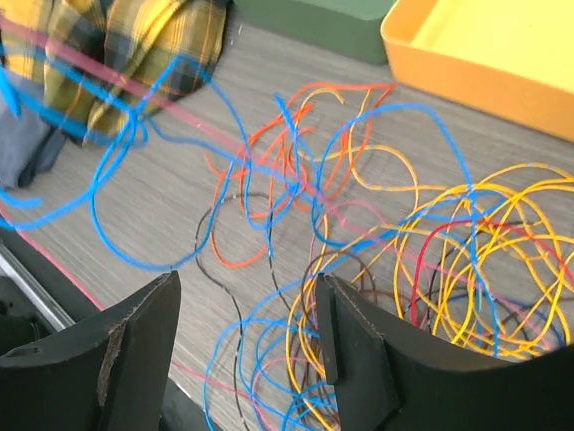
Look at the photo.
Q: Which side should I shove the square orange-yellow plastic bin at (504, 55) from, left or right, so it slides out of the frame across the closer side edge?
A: Left.
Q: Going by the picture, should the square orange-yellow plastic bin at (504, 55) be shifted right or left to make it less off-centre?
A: Left.
